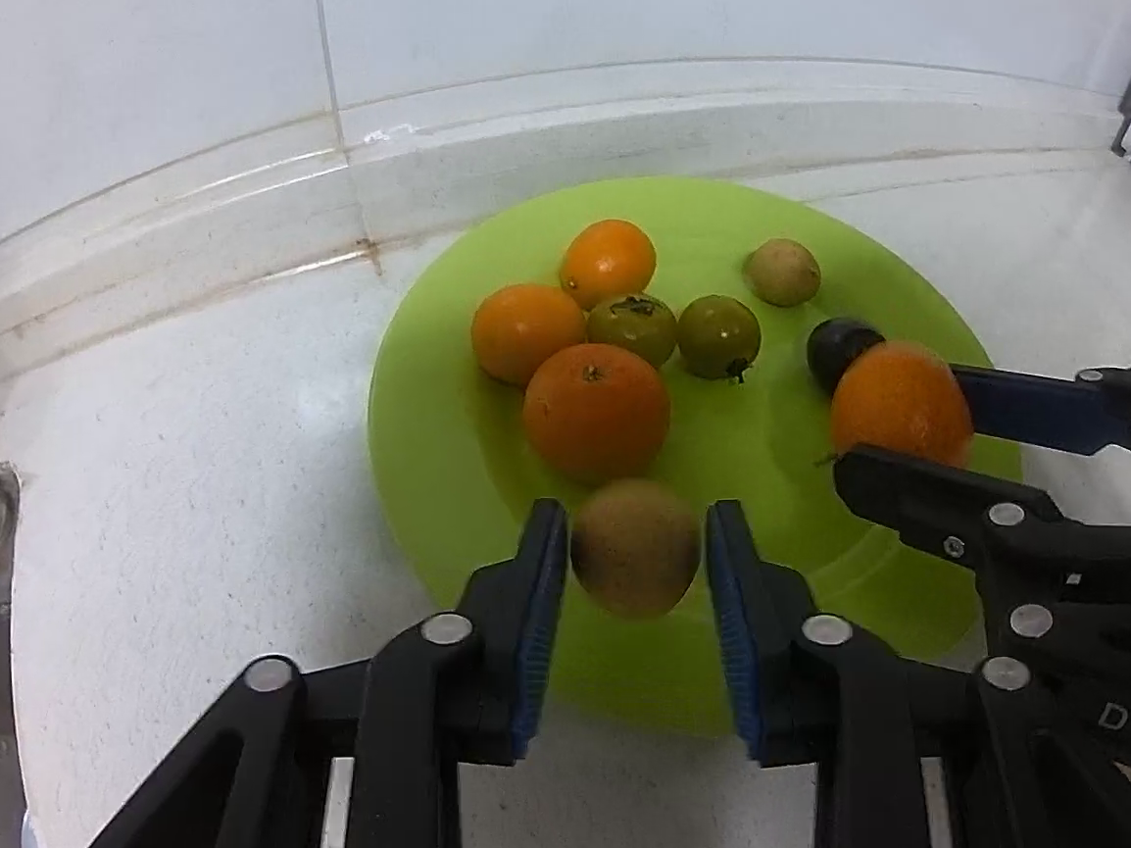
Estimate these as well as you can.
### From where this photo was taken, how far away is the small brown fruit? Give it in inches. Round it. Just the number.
9

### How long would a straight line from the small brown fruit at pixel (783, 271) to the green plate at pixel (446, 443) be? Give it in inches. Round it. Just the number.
5

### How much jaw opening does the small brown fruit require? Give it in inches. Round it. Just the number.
1

